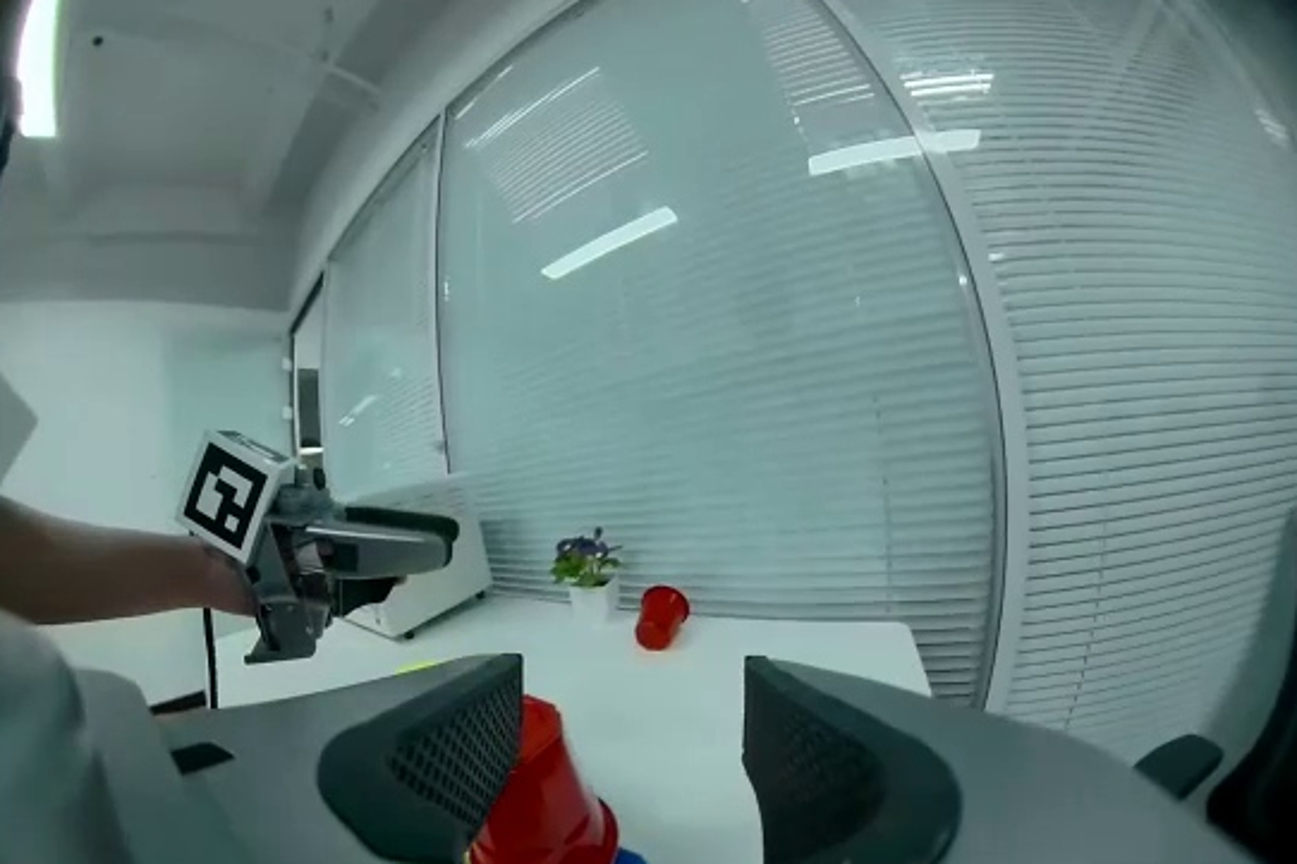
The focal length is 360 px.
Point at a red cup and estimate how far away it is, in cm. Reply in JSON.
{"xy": [664, 609], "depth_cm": 48.5}
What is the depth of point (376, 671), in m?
0.45
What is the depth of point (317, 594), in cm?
20.5
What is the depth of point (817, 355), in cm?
45.8
